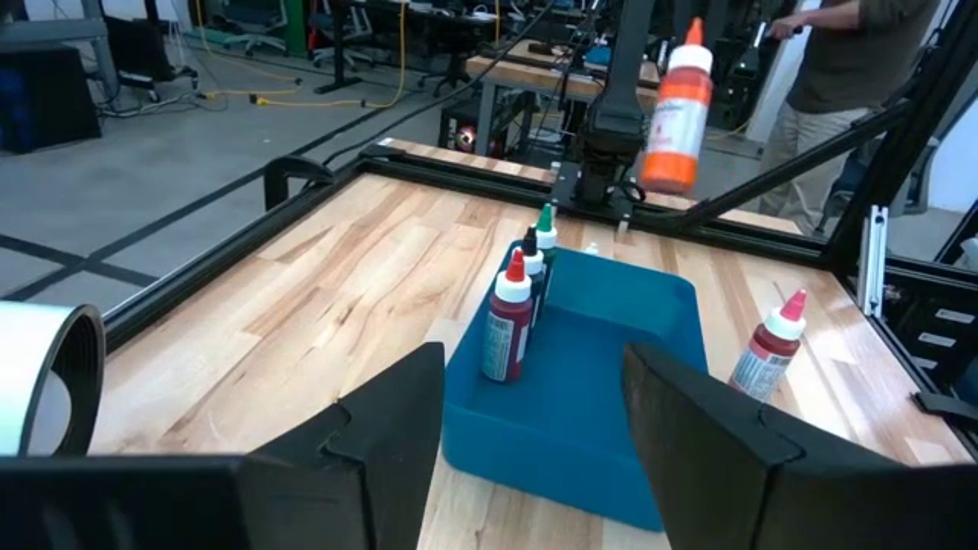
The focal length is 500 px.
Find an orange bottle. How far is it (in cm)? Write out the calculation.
Pixel: (667, 176)
Edges: (657, 101), (706, 111)
Apparent size = sqrt((706 - 657)^2 + (111 - 101)^2) = 50 px
Actual size: about 3.3 cm
Distance from the camera = focal length * actual size / apparent size = 500 * 3.3 / 50 = 33.0 cm
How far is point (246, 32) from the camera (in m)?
4.917
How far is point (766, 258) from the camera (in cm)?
72.7
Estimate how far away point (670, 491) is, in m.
0.083
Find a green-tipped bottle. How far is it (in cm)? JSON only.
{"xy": [544, 223], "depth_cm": 46.8}
